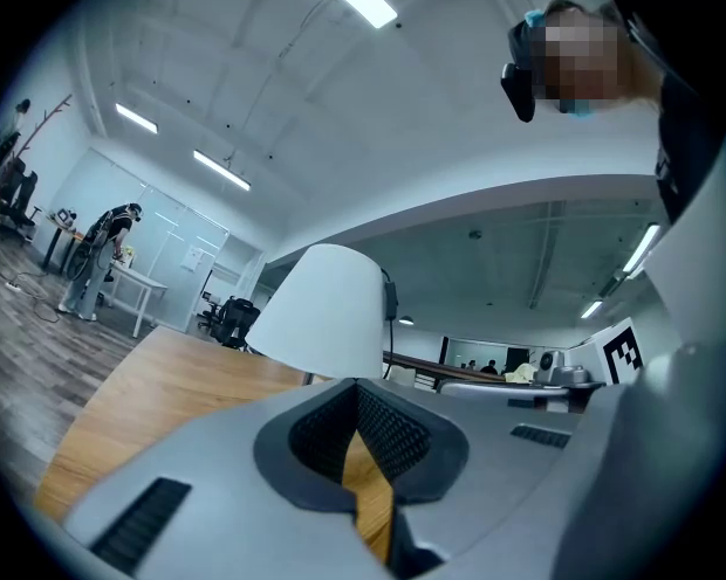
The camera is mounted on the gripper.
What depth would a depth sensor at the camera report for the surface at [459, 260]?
about 3.17 meters
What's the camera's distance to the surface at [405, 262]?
about 3.69 meters
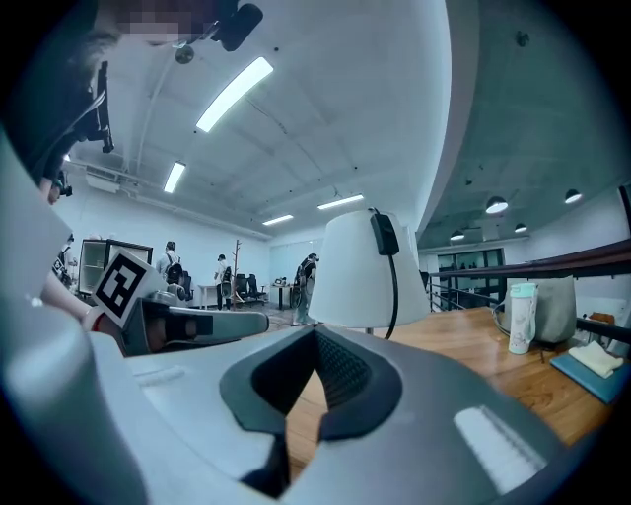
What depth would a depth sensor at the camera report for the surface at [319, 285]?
about 0.23 meters
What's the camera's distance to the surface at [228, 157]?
about 2.80 meters
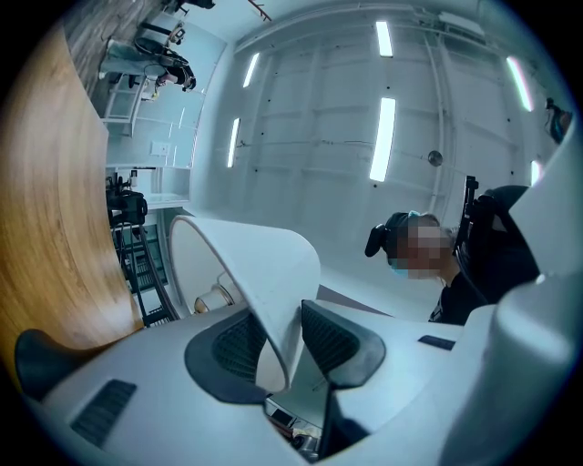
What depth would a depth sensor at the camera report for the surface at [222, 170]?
about 3.72 meters
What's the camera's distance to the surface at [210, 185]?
about 3.75 meters
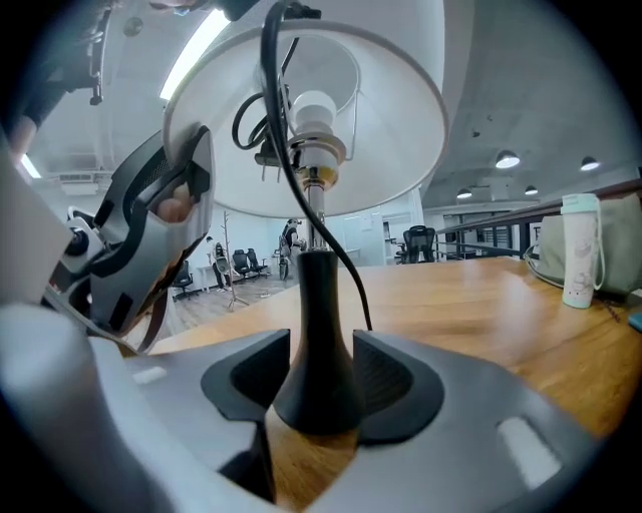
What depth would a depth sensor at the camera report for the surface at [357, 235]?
about 4.02 meters
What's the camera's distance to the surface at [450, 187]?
about 4.67 meters
